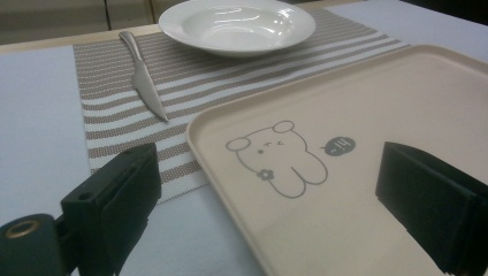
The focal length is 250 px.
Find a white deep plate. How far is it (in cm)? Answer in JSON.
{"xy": [234, 28], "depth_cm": 38.5}
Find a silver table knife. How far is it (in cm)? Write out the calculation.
Location: (143, 84)
Edges: (131, 81), (149, 74)
Span in pixels = √((149 - 131)² + (81 - 74)²) = 19 px
Actual span ≈ 2.2 cm
Depth = focal length × actual span / span in pixels = 250 × 2.2 / 19 = 28.9 cm
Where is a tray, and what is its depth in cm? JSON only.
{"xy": [287, 144], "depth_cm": 21.3}
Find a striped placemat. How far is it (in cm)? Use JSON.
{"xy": [201, 79], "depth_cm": 28.5}
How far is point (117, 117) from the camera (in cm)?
23.1
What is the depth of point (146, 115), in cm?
23.5
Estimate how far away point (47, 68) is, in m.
0.29
